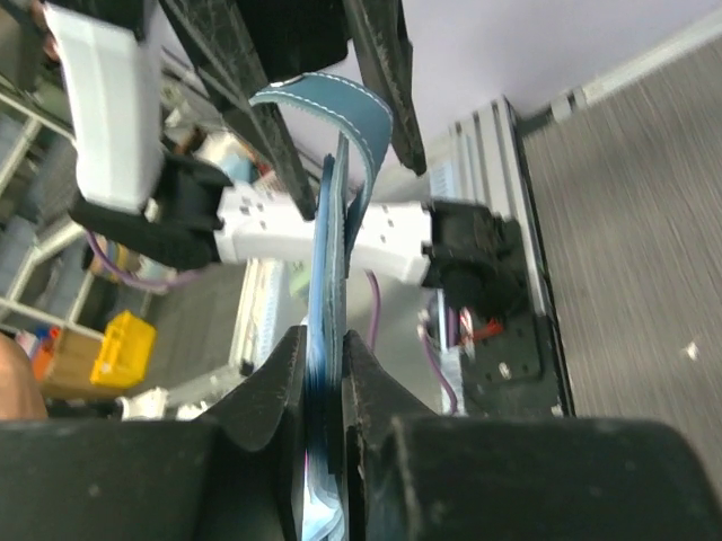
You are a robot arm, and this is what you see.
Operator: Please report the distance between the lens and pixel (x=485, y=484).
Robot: 3 centimetres
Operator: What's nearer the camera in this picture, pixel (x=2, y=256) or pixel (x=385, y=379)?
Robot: Pixel (x=385, y=379)
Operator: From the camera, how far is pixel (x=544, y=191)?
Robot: 58 centimetres
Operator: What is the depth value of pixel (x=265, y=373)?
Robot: 10 centimetres
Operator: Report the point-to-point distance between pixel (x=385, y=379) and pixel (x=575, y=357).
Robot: 42 centimetres
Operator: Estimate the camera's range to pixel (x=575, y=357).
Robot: 47 centimetres
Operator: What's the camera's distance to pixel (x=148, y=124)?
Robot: 34 centimetres
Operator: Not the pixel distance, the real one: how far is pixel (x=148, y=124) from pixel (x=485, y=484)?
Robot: 36 centimetres
